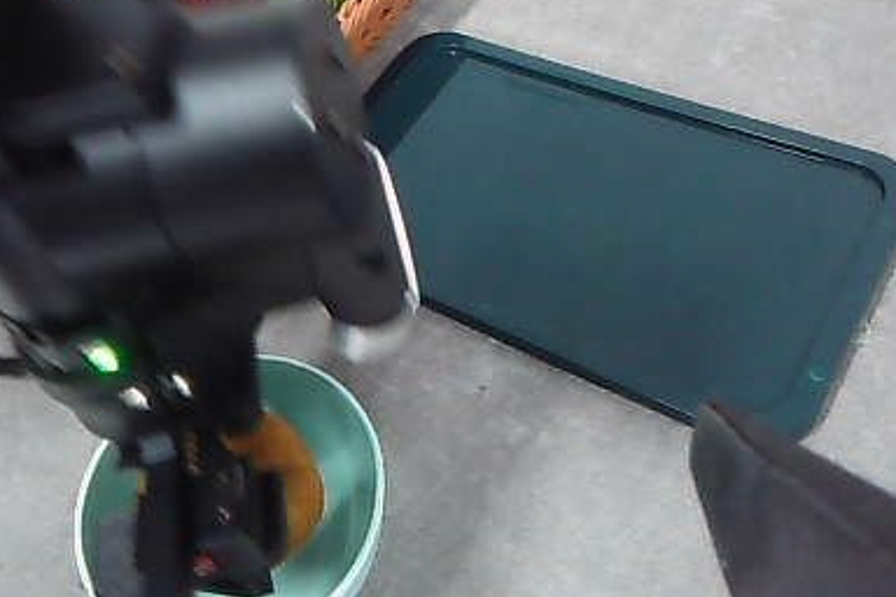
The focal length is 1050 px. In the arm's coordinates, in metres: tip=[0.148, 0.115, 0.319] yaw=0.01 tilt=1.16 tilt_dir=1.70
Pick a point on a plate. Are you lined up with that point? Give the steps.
Plate: at (626, 225)
Going straight down, the gripper lands: below the image
Offset right in the image ≈ 0.081 m
Offset up in the image ≈ 0.265 m
Image right, in the arm's axes = (cos(yaw), sin(yaw)) = (cos(0.01), sin(0.01)) = (1.000, 0.010)
Image up, in the arm's axes = (-sin(yaw), cos(yaw)) = (-0.010, 1.000)
Move = offset right · image right + offset up · image up = 0.081 · (1.000, 0.010) + 0.265 · (-0.010, 1.000) = (0.078, 0.266) m
Target = tip + move = (0.148, 0.115) + (0.078, 0.266) = (0.226, 0.381) m
Distance to move = √(0.078² + 0.266²) = 0.277 m
Lined up (within 0.02 m)? 0.277 ≥ 0.02, so no
